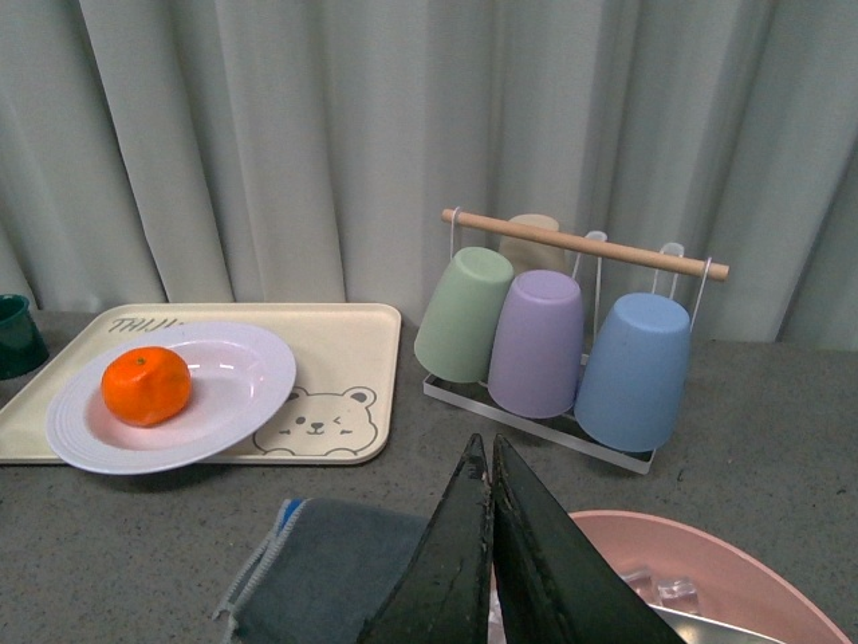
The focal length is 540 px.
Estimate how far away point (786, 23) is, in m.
0.506
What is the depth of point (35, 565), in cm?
38.3
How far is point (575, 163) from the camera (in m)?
0.550
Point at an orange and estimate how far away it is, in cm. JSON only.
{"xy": [148, 381], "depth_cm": 47.5}
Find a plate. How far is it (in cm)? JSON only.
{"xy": [243, 365], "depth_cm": 56.9}
